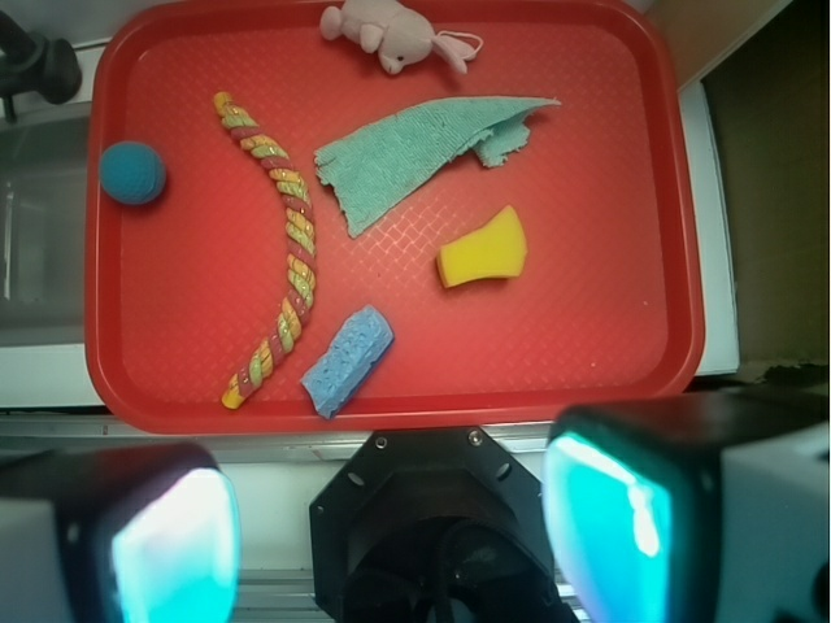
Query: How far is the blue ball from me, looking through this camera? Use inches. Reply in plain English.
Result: Somewhere near 10.1 inches.
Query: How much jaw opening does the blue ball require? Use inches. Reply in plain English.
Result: Approximately 1.6 inches.
